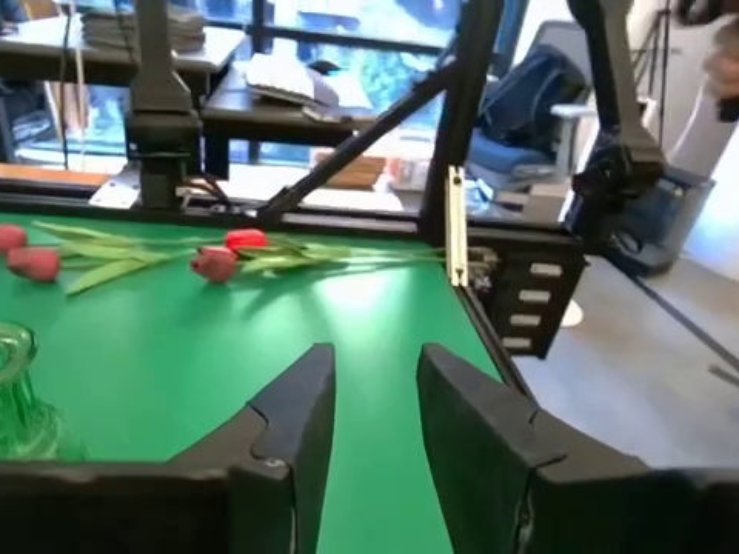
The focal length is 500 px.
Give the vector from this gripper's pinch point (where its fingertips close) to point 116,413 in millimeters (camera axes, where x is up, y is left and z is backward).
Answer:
(-82, 191, -246)

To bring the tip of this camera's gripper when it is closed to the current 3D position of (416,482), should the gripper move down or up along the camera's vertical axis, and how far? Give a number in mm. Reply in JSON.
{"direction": "down", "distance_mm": 126}

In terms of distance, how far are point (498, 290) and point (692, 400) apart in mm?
1615

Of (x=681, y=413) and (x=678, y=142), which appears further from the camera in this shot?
(x=678, y=142)

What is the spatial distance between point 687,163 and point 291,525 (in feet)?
12.056

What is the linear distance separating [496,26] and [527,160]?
2142mm

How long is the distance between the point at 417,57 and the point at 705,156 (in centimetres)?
184.7

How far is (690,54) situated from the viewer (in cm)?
300.9

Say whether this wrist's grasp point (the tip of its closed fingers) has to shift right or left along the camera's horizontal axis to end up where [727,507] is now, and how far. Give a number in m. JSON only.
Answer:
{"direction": "right", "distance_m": 0.024}

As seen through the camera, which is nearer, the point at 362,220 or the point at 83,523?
the point at 83,523

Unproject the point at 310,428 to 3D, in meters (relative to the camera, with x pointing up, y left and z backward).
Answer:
(-0.022, 0.009, -0.070)

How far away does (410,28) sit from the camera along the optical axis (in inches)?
132.21

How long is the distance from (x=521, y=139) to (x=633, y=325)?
3.605 ft

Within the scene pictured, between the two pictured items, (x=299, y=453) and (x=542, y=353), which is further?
(x=542, y=353)

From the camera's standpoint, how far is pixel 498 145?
107.21 inches

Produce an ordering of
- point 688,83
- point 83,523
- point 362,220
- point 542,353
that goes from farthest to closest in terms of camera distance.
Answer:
1. point 688,83
2. point 542,353
3. point 362,220
4. point 83,523

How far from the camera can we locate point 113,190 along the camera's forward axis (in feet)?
2.158

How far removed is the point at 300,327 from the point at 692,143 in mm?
3339

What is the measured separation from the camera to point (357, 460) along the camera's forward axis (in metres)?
0.362

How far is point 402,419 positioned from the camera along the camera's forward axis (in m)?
0.407

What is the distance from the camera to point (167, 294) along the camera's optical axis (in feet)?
1.639

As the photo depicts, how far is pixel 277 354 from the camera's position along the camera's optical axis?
0.450 metres

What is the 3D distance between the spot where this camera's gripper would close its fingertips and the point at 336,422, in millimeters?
299

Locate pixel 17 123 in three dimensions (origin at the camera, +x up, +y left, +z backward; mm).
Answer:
(739, 1696, -2260)

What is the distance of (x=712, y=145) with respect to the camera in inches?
120.00

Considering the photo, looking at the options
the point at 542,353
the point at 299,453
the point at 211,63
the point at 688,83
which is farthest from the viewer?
the point at 688,83

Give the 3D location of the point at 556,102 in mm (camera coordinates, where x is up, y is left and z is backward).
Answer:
(869, -922, -2556)
